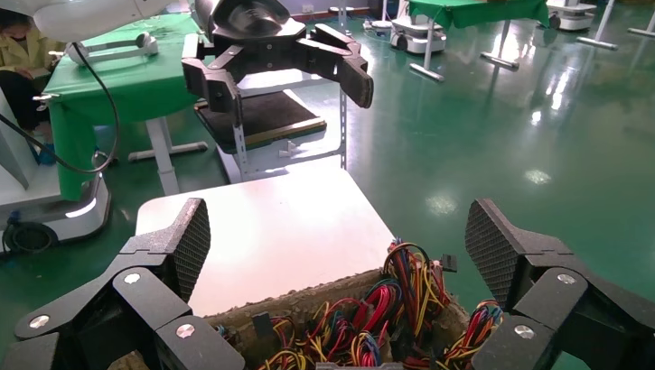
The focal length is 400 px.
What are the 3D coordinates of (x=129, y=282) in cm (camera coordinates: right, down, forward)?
(-4.9, 2.4, 9.5)

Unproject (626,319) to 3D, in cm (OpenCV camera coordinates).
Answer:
(6.7, 3.0, 9.0)

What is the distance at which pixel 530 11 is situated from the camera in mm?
3393

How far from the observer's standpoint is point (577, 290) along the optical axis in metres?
0.094

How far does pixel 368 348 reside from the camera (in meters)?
0.351

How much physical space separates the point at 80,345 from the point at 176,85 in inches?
47.92

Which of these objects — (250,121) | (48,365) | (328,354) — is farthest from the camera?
(250,121)

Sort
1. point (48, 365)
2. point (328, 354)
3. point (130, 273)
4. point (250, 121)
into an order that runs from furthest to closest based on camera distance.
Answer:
point (250, 121) > point (328, 354) > point (130, 273) > point (48, 365)

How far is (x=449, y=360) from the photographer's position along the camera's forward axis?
361 mm

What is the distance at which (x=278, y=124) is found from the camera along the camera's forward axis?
5.793 ft

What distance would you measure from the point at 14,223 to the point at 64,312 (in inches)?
73.20

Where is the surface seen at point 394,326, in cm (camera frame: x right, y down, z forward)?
(7.0, 14.8, 41.4)

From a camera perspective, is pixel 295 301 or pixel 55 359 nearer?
pixel 55 359

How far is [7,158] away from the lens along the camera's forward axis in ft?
4.666

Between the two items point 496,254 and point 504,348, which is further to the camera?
point 496,254

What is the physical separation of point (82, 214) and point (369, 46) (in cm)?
344.7

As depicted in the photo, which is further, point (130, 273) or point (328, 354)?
point (328, 354)

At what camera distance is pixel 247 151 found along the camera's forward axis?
166.1 centimetres

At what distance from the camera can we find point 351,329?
0.401 meters

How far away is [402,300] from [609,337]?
34.7cm

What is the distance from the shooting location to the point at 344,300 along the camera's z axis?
433 millimetres

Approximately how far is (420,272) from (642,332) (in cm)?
34.4
